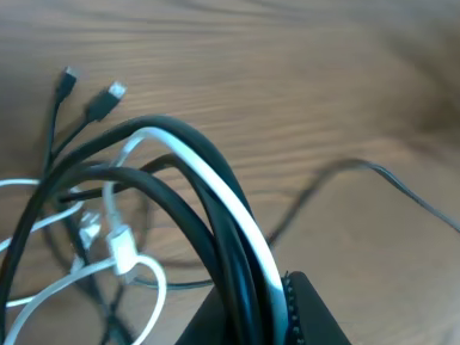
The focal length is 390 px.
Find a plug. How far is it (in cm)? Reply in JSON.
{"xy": [103, 103], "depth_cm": 33.1}
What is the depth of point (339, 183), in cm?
40.1
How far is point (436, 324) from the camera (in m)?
0.384
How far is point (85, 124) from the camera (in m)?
0.319
